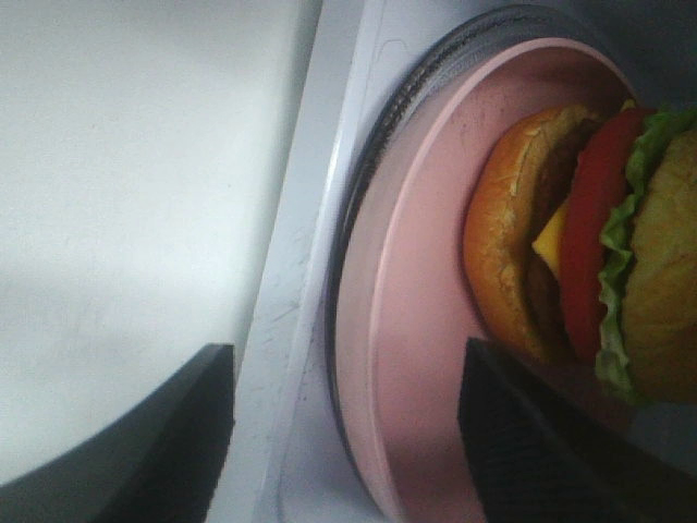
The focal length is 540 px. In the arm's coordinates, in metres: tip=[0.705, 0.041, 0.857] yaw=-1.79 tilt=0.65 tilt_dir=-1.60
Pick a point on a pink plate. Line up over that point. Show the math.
Pink plate: pixel (407, 318)
Spot straight below the gripper: (172, 266)
Error right in the image ≈ 0.065 m
Error up in the image ≈ -0.017 m
Image right, in the arm's axes = (cos(yaw), sin(yaw)) = (cos(-1.79), sin(-1.79)) = (-0.217, -0.976)
Image up, in the arm's axes = (-sin(yaw), cos(yaw)) = (0.976, -0.217)
Move = error right × image right + error up × image up = 0.065 × (-0.217, -0.976) + (-0.017) × (0.976, -0.217) = (-0.031, -0.060) m
New position = tip + move = (0.705, 0.041) + (-0.031, -0.060) = (0.674, -0.019) m
Distance to move = √((-0.031)² + (-0.060)²) = 0.068 m
Lined up already (within 0.02 m)? 0.068 ≥ 0.02, so no
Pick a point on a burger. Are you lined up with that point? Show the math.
Burger: pixel (579, 245)
Spot straight below the gripper: (172, 266)
Error right in the image ≈ 0.090 m
Error up in the image ≈ 0.017 m
Image right, in the arm's axes = (cos(yaw), sin(yaw)) = (cos(-1.79), sin(-1.79)) = (-0.217, -0.976)
Image up, in the arm's axes = (-sin(yaw), cos(yaw)) = (0.976, -0.217)
Move = error right × image right + error up × image up = 0.090 × (-0.217, -0.976) + 0.017 × (0.976, -0.217) = (-0.003, -0.092) m
New position = tip + move = (0.705, 0.041) + (-0.003, -0.092) = (0.702, -0.051) m
Distance to move = √((-0.003)² + (-0.092)²) = 0.092 m
Lined up (within 0.02 m)? 0.092 ≥ 0.02, so no
